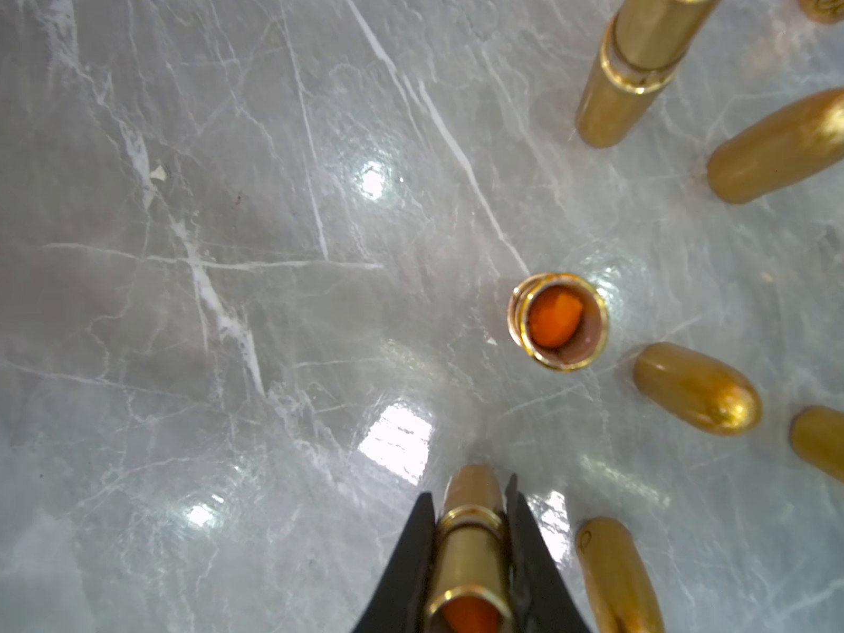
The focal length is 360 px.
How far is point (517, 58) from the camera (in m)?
0.120
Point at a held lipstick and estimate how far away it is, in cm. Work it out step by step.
Position in the image: (471, 554)
Endpoints: (435, 548), (508, 548)
Apparent span = 508 - 435 = 73 px
Physical span ≈ 1.5 cm
Distance from the camera = focal length · physical span / apparent span = 360 · 1.5 / 73 = 7.4 cm
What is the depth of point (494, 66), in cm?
12.0
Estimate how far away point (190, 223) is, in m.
0.132
